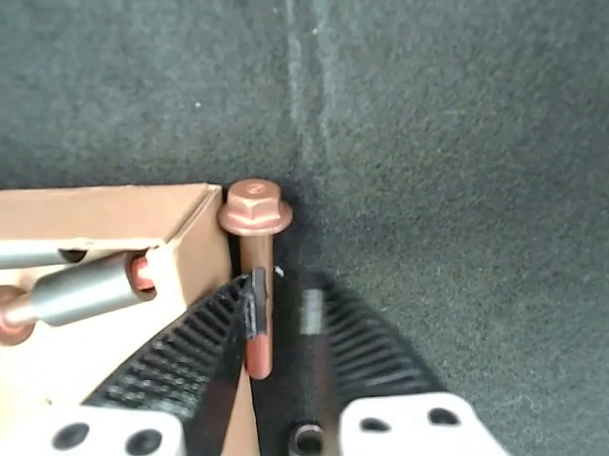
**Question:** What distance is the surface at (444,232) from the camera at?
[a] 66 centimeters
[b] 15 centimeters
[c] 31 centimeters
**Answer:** [b] 15 centimeters

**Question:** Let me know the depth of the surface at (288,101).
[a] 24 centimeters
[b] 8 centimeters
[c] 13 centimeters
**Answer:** [c] 13 centimeters

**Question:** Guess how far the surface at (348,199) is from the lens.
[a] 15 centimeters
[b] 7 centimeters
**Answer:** [a] 15 centimeters

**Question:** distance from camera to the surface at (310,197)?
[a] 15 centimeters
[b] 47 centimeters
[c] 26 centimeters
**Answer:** [a] 15 centimeters

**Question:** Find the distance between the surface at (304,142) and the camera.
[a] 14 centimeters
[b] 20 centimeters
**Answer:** [a] 14 centimeters

